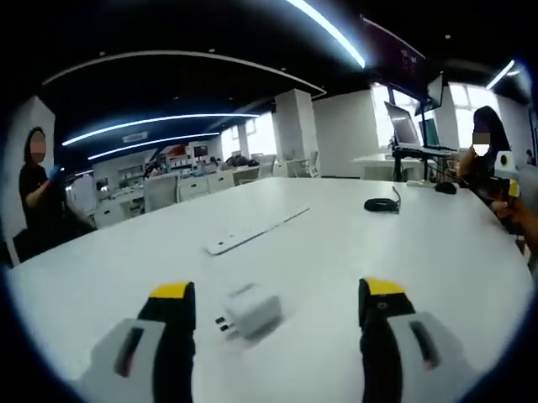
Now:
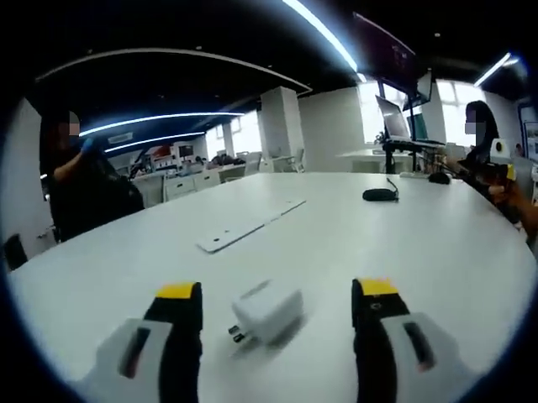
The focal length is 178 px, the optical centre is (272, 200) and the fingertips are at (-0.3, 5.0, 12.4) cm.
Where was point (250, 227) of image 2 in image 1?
[253, 232]
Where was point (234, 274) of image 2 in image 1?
[233, 275]
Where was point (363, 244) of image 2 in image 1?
[362, 254]
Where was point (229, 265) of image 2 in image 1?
[229, 268]
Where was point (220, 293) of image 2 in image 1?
[217, 292]
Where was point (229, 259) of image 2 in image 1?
[231, 262]
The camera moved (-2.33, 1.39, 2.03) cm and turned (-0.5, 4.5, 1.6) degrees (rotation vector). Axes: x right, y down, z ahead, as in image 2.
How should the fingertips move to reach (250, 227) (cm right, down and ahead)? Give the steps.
Match in image 1: (253, 232)
Lens distortion: small
Without the rotation = (253, 232) rotated by (0.5, -4.5, -1.6) degrees = (240, 231)
Shift in x = 240 - 250 = -10 px
Pixels from centre = 240 - 272 = -32 px
Depth = (focal length * move right - pixels from centre * move ahead) / shift = (178 * (-2.33) - (-32) * 2.03) / (-10) = (-414.74 - (-64.96)) / (-10) = -349.78 / (-10) = 35.0 cm
Right of the camera = (x - centre x) * depth / focal length = (250 - 272) * 35.0 / 178 = -4.3 cm
Down from the camera = (y - centre y) * depth / focal length = (227 - 200) * 35.0 / 178 = 5.3 cm
From the fingertips = (right, down, depth) - fingertips = (-4.3, 5.3, 35.0) - (-0.3, 5.0, 12.4) = (-4.0, 0.3, 22.6) cm
Would closing now pinch that exact spot? no
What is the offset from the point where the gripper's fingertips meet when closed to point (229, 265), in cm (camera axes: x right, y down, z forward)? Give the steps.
Match in image 1: (229, 268)
Lens distortion: small
Without the rotation = (229, 268) rotated by (0.5, -4.5, -1.6) degrees = (216, 269)
Shift in x = 216 - 229 = -13 px
Pixels from centre = 216 - 272 = -56 px
Depth = (focal length * move right - pixels from centre * move ahead) / shift = (178 * (-2.33) - (-56) * 2.03) / (-13) = (-414.74 - (-113.68)) / (-13) = -301.06 / (-13) = 23.2 cm
Right of the camera ~ -6.1 cm
Down from the camera ~ 9.1 cm
From the fingertips = (right, down, depth) - fingertips = (-6.1, 9.1, 23.2) - (-0.3, 5.0, 12.4) = (-5.8, 4.1, 10.8) cm
Would closing now pinch that exact spot? no
